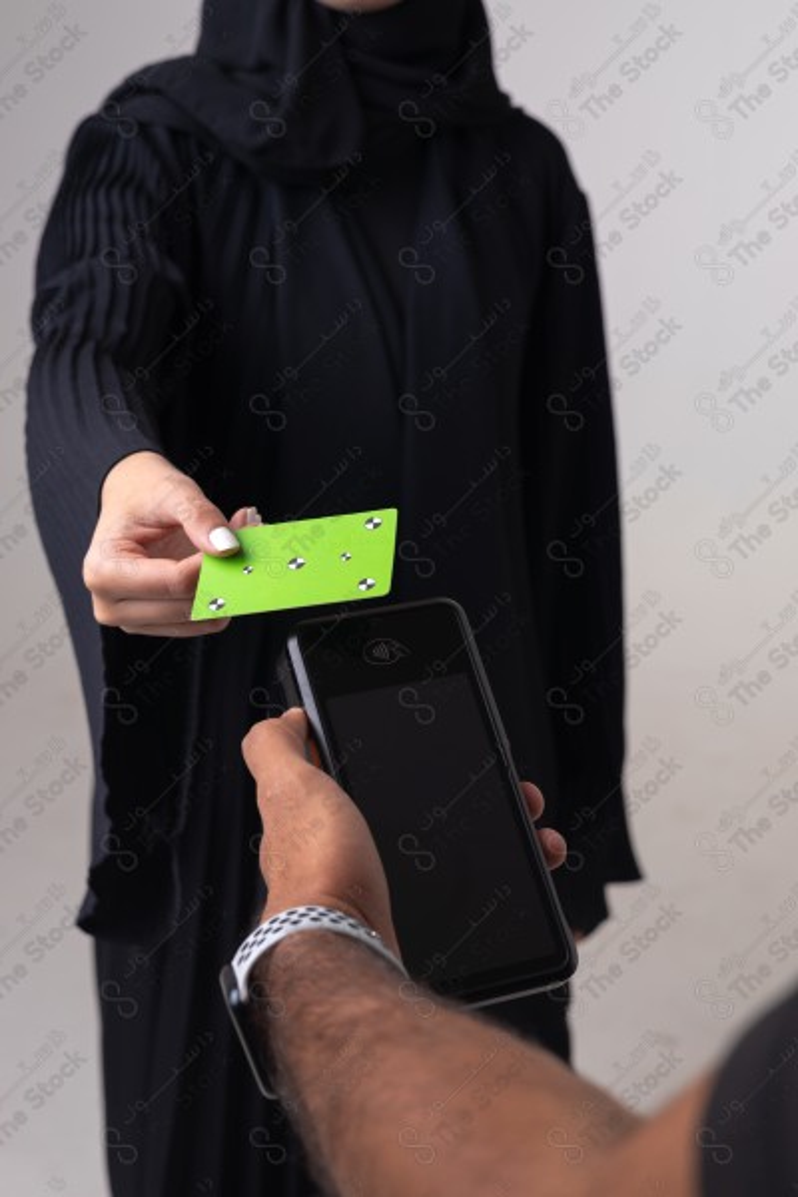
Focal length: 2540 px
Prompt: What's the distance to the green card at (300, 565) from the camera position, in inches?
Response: 39.8in

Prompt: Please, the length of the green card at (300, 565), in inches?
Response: 3.2in

